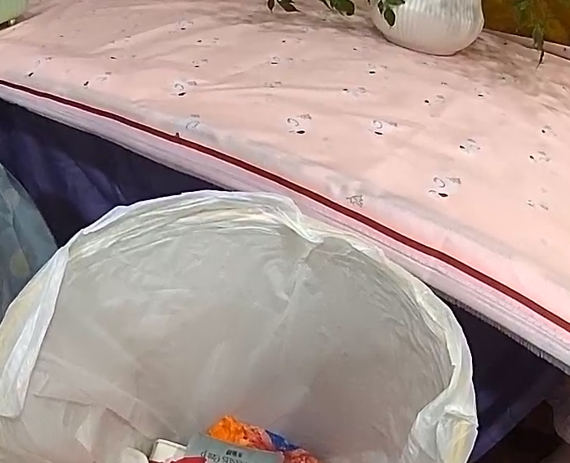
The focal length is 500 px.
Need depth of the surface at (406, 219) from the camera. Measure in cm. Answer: Around 31.2 cm.
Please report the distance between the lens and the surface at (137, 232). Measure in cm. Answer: Around 31.1 cm.
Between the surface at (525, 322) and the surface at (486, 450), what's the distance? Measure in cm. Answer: Around 31.4 cm.
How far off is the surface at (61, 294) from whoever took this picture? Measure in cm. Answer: Around 27.2 cm.
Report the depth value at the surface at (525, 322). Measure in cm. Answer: Around 27.1 cm.
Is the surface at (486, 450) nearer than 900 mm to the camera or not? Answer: Yep.
